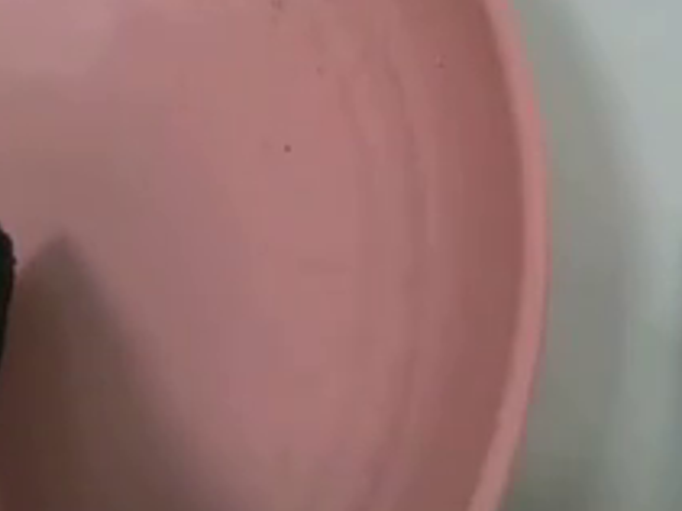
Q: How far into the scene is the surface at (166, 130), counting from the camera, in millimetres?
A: 142
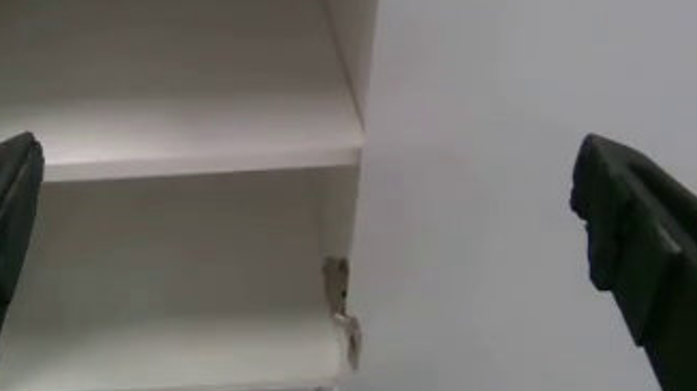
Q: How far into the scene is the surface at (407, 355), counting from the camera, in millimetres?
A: 495
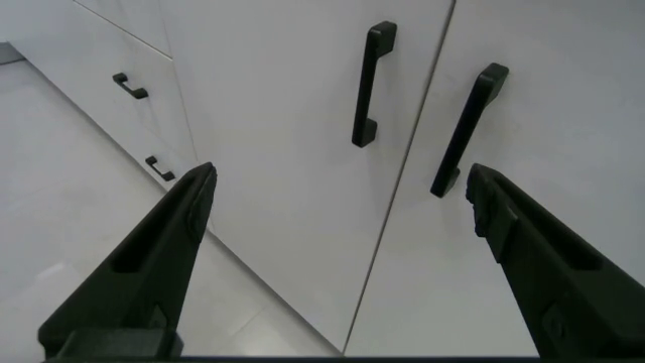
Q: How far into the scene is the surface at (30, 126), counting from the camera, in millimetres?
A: 1204
